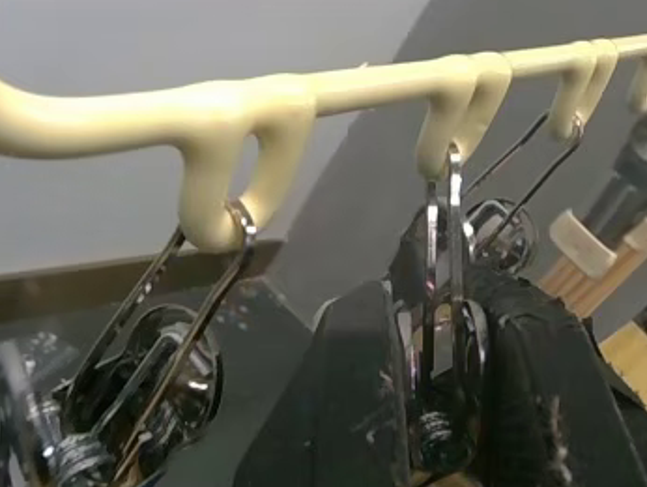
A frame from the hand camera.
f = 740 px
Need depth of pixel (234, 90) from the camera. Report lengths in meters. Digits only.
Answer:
0.084
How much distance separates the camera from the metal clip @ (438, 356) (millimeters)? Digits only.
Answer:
87
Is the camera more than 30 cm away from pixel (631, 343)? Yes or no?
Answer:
yes
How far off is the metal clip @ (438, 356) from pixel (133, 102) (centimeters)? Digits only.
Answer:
4.5
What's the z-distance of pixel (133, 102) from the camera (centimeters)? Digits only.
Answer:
7.9
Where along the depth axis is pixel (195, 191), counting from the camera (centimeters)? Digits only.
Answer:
9.0
